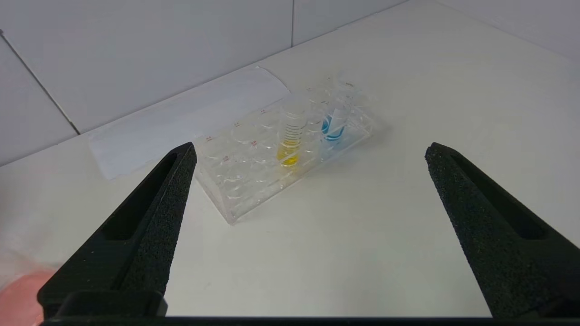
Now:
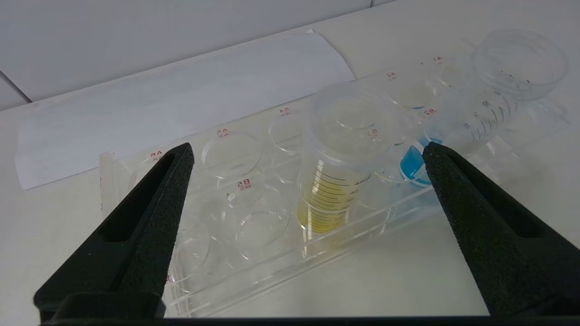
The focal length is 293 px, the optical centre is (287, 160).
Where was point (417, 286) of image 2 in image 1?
[337, 186]
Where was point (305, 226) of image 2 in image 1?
[279, 169]
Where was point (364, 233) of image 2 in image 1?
[309, 169]
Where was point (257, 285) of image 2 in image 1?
[261, 200]
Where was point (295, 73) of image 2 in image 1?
[254, 93]
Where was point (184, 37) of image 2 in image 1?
[179, 79]
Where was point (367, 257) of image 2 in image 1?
[312, 179]
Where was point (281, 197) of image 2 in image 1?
[262, 159]
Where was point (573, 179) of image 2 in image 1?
[404, 129]
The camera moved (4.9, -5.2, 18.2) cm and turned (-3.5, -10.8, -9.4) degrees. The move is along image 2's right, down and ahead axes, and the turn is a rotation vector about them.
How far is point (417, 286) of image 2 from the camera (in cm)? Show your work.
Match in image 1: (337, 186)
Lens distortion: small
Corrected for the turn = (337, 186) rotated by (3.5, 10.8, 9.4) degrees = (392, 182)
Disparity in y = 182 - 286 = -104 px
Pixels from centre = 182 - 160 = 22 px
Depth = (focal length · move down - pixels from centre · move ahead) / disparity = (293 · (-5.2) - 22 · 18.2) / (-104) = (-1523.6 - 400.4) / (-104) = -1924 / (-104) = 18.5 cm
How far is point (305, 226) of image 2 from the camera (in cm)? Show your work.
Match in image 1: (279, 169)
Lens distortion: small
Corrected for the turn = (279, 169) rotated by (3.5, 10.8, 9.4) degrees = (335, 154)
Disparity in y = 154 - 226 = -72 px
Pixels from centre = 154 - 160 = -6 px
Depth = (focal length · move down - pixels from centre · move ahead) / disparity = (293 · (-5.2) - (-6) · 18.2) / (-72) = (-1523.6 - (-109.2)) / (-72) = -1414.4 / (-72) = 19.6 cm
